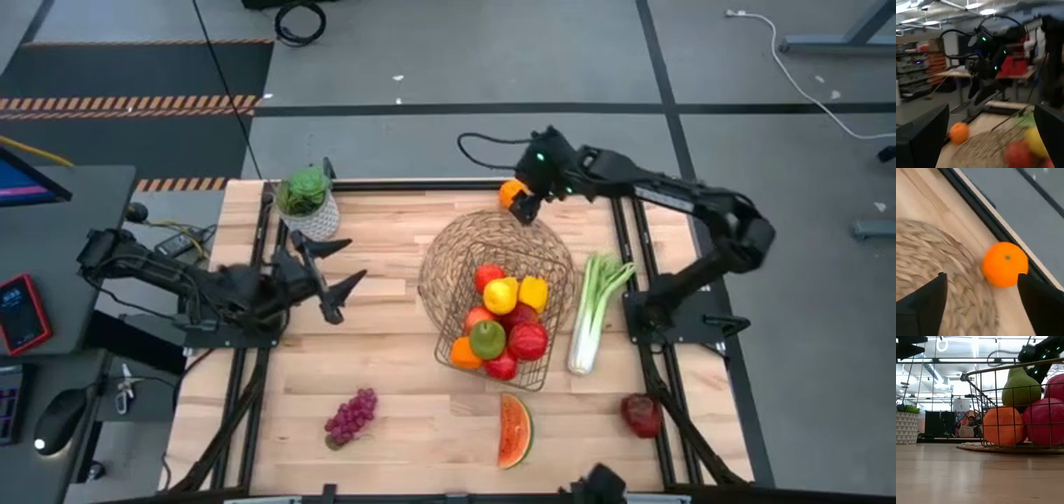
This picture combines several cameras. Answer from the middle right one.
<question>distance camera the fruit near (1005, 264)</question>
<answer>23.6 centimetres</answer>
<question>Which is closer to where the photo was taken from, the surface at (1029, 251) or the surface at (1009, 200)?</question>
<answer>the surface at (1029, 251)</answer>
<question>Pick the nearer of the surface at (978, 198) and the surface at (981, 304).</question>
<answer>the surface at (981, 304)</answer>
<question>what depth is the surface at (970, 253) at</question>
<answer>28.3 centimetres</answer>
